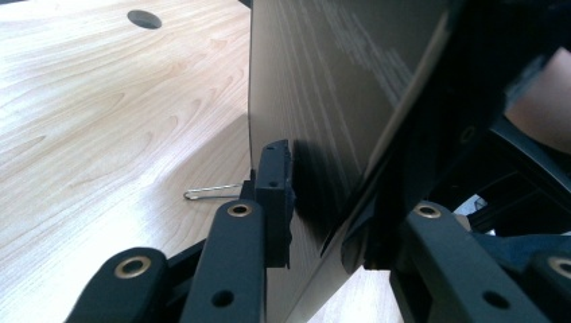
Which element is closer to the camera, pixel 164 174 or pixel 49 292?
pixel 49 292

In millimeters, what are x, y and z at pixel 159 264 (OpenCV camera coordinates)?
(-26, 21, 60)

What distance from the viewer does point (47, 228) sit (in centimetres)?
23.3

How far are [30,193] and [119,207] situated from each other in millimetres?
68

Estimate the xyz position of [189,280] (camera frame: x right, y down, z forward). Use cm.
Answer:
(-2.2, 2.8, 6.8)

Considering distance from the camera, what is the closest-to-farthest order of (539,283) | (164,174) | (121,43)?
(539,283), (164,174), (121,43)

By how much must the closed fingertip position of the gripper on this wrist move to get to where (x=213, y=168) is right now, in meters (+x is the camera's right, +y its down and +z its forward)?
(-0.092, 0.006, 0.224)

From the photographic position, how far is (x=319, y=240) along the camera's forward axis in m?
0.082

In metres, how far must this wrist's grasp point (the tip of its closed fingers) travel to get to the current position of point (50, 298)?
0.225

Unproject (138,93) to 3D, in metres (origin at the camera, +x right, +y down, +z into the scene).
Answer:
(-0.180, -0.083, 0.356)

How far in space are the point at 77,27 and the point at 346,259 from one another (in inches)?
18.41

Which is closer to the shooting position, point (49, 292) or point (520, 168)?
point (49, 292)

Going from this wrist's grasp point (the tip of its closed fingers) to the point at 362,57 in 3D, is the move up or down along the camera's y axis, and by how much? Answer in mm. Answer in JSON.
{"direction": "up", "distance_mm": 23}

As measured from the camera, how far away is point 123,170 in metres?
0.289

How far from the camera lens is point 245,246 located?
6.4 cm

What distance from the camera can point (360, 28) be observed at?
2.37 inches

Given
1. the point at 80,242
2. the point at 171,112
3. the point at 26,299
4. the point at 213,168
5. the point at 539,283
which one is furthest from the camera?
the point at 171,112

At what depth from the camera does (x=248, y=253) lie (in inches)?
2.44

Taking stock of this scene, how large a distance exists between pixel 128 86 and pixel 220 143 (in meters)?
0.131

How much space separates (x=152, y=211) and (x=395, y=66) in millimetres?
278

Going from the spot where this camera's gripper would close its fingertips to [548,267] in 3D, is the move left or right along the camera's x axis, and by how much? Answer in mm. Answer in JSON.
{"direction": "right", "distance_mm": 43}

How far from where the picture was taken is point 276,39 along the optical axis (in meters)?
0.188

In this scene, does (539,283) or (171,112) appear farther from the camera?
(171,112)

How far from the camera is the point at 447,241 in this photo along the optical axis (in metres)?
0.064

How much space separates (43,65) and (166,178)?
0.194 metres

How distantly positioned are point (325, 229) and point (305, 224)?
0.061 ft

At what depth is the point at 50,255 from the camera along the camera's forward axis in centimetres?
22.3
